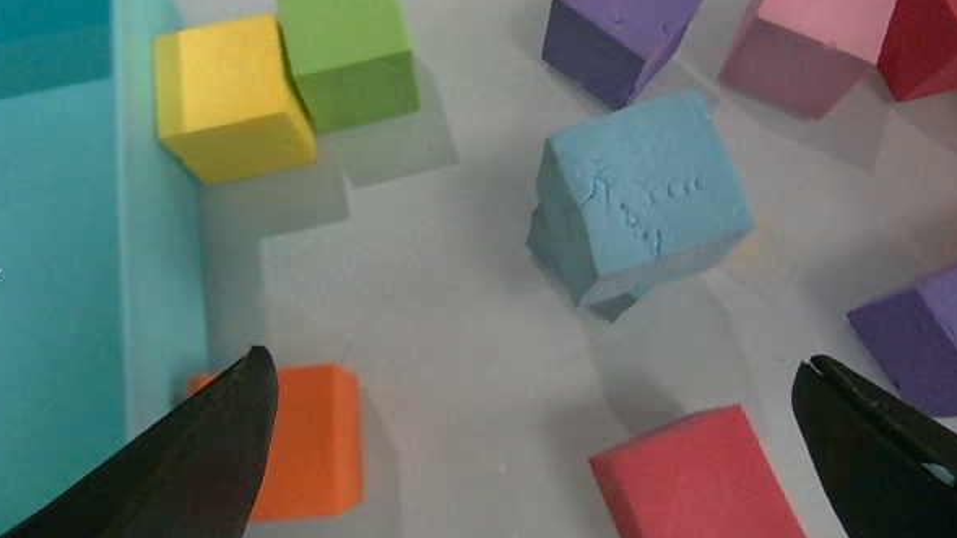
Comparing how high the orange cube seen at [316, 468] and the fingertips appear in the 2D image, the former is lower.
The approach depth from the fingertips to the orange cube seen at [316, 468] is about 10 cm.
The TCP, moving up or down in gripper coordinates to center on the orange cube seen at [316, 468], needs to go 14 cm down.
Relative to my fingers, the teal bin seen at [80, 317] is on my left.
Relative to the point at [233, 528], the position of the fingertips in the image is higher.
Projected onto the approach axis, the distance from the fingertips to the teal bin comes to 19 cm.
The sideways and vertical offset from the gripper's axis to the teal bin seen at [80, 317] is 21 cm left and 13 cm down.
